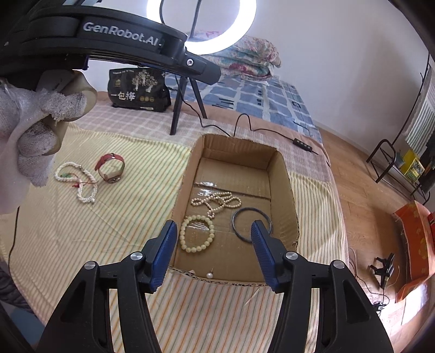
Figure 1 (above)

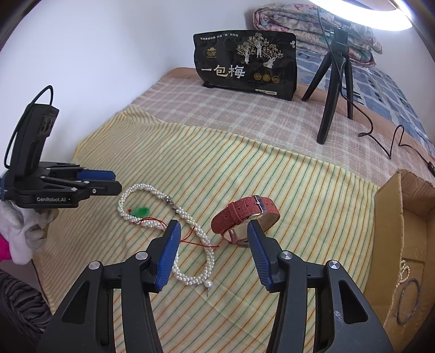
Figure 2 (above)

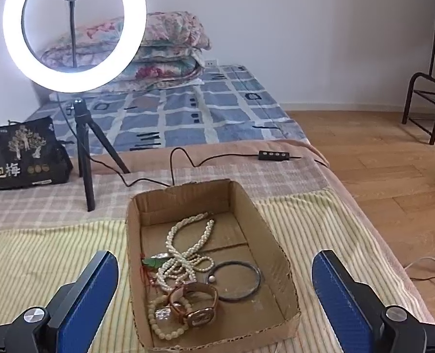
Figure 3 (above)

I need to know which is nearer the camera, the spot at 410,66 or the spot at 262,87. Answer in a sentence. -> That's the spot at 262,87.
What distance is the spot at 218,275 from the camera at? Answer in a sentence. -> The depth is 15.0 inches.
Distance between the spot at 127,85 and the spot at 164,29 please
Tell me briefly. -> 11.4 inches or so.
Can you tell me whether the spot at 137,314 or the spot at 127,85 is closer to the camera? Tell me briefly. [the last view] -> The spot at 137,314.
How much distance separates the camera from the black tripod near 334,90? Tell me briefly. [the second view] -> 7.1 inches from the camera.
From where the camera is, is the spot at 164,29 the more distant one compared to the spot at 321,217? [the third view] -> yes
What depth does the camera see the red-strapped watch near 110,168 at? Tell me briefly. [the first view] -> Approximately 12.5 inches.
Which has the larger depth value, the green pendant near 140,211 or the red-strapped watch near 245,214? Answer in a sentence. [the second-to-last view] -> The green pendant is deeper.
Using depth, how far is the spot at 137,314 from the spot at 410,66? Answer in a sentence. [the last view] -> It's about 89.0 inches.
